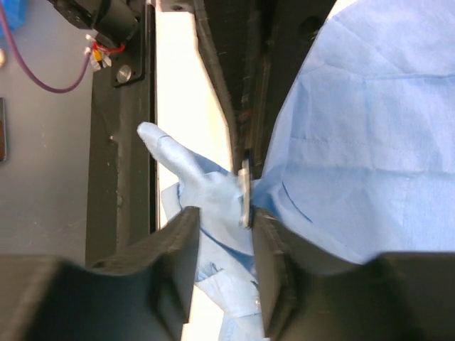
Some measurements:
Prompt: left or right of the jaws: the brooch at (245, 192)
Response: Right

